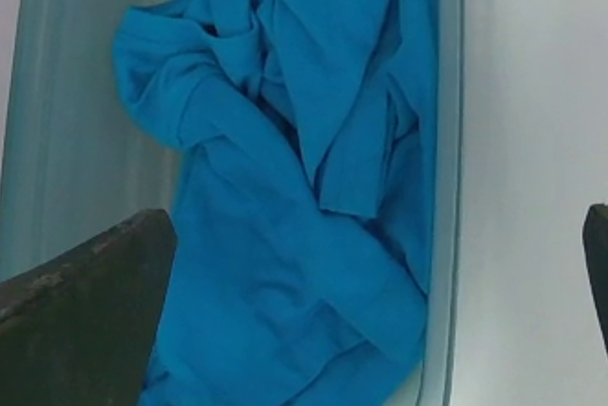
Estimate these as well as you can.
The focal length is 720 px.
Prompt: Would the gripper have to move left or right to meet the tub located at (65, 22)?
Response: left

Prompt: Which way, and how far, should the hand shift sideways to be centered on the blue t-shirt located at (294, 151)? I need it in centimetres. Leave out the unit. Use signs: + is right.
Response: -4.1

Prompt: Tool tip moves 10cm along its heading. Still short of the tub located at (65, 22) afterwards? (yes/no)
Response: Yes.

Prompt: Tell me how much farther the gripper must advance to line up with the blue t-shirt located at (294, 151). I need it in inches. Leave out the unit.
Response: 5.4

